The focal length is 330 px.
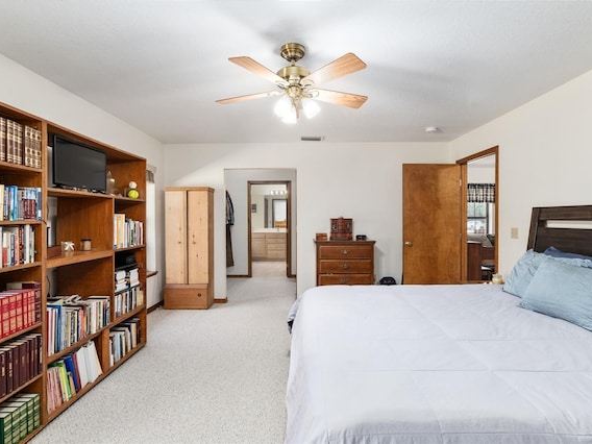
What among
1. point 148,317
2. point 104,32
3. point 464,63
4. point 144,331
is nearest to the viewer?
point 104,32

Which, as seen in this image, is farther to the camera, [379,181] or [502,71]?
[379,181]

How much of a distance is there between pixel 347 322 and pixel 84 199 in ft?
7.38

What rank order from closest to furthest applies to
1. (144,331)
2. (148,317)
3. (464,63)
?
(464,63) < (144,331) < (148,317)

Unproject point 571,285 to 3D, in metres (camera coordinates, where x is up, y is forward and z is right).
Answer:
(-0.36, 1.88, 1.57)

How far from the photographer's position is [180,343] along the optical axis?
327 cm

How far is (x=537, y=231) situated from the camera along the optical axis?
9.65 feet

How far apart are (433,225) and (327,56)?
3116 millimetres

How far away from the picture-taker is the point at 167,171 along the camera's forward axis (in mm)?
4820

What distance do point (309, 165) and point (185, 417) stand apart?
3.53 meters

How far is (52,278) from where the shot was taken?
267 cm

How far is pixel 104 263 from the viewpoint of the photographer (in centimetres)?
264

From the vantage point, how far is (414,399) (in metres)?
1.08

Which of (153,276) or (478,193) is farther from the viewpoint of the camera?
(478,193)

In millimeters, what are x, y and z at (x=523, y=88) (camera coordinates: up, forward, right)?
(1105, 2722, 1879)

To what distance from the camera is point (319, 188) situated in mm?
4812

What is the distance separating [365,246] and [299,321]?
7.77 feet

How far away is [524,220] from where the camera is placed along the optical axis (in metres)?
3.20

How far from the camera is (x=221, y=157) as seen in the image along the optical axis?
4.80 metres

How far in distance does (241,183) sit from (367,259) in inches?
136

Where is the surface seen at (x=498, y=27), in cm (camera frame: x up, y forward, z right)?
(108, 184, 113)

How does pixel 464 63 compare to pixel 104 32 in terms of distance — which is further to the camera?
pixel 464 63

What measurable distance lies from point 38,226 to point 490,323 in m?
2.64
